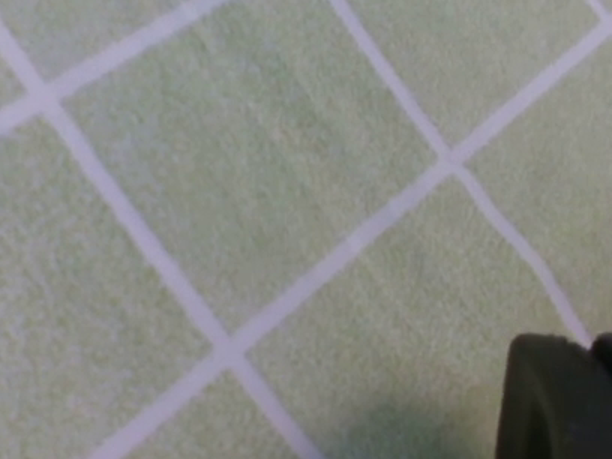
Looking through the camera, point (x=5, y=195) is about 10.6 centimetres away.
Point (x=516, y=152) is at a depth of 14.7 centimetres.
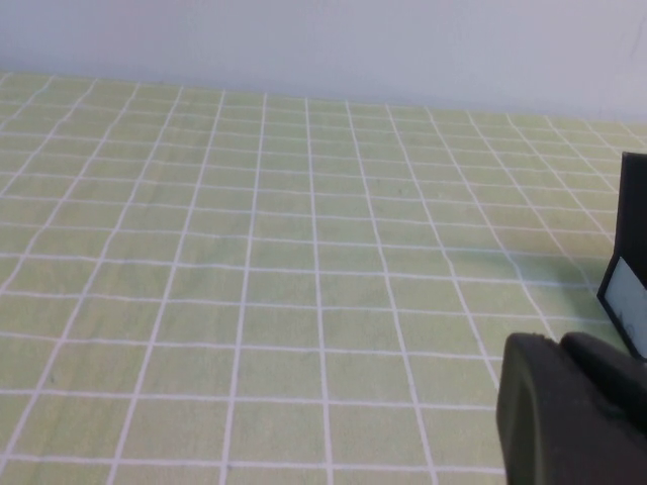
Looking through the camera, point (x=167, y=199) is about 49.3 centimetres away.
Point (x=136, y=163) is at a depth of 54.5 centimetres.
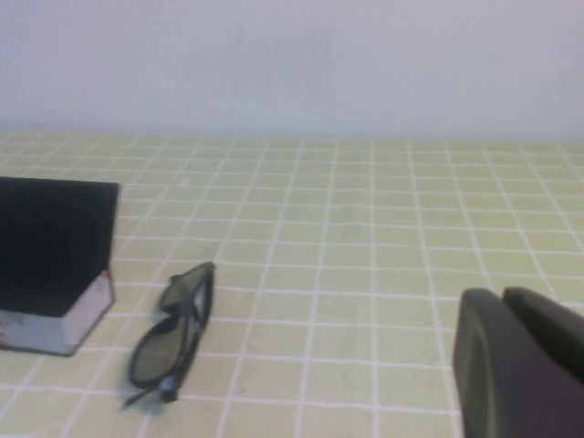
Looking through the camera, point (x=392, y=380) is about 37.4 centimetres away.
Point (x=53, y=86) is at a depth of 78.9 centimetres.
